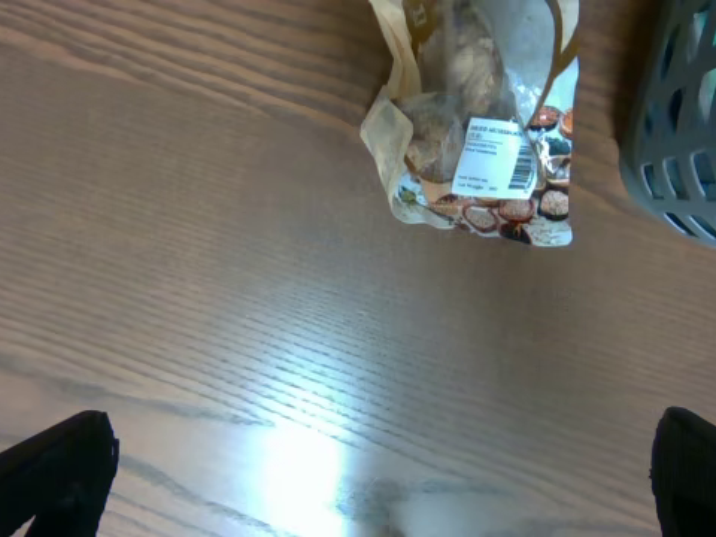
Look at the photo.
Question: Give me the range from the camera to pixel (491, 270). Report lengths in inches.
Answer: 11.4

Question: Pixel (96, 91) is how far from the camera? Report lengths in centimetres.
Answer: 28.4

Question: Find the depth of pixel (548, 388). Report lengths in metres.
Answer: 0.296

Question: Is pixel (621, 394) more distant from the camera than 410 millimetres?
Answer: No

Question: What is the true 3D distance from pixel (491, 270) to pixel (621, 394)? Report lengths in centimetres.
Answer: 11.0

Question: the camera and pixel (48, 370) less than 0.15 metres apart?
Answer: No

